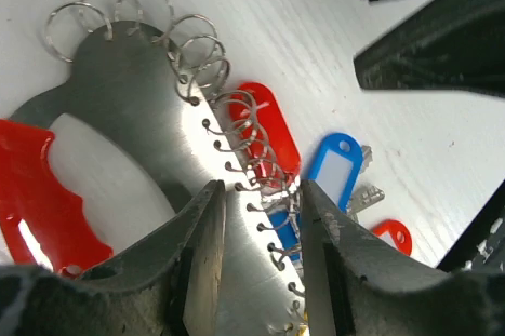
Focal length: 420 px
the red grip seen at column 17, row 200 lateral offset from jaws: Left: 8.4 centimeters.
